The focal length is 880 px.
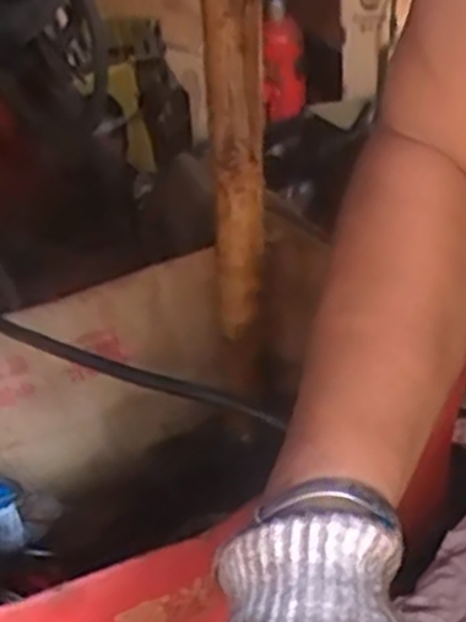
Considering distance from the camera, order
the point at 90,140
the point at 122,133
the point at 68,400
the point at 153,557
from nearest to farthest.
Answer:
the point at 153,557
the point at 68,400
the point at 90,140
the point at 122,133

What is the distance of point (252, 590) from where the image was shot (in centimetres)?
25.8

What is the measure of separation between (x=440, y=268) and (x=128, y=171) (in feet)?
2.441

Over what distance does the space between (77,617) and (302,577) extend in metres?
0.140

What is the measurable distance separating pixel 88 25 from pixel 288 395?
44.8 centimetres

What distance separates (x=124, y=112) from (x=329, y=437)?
2.497ft

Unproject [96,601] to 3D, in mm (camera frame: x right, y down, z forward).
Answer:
(-55, 118, 354)

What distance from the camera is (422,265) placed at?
1.070 ft

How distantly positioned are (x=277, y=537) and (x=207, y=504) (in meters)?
0.281

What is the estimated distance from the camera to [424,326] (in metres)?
0.320

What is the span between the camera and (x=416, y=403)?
11.93 inches

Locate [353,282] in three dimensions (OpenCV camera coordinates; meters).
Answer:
(0.045, -0.010, 0.323)

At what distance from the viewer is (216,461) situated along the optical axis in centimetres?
57.5

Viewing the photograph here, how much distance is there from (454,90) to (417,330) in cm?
8.5

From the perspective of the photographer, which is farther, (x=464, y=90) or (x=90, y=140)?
(x=90, y=140)

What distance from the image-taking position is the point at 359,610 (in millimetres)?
245

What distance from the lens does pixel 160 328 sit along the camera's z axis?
606 mm

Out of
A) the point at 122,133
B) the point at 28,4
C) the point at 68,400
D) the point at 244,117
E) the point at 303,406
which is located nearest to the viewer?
the point at 303,406

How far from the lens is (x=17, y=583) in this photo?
51.4 cm

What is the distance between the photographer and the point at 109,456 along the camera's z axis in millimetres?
611

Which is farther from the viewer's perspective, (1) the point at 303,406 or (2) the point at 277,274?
(2) the point at 277,274

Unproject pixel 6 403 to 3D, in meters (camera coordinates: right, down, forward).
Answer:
(-0.145, 0.060, 0.583)

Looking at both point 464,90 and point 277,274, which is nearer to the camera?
point 464,90
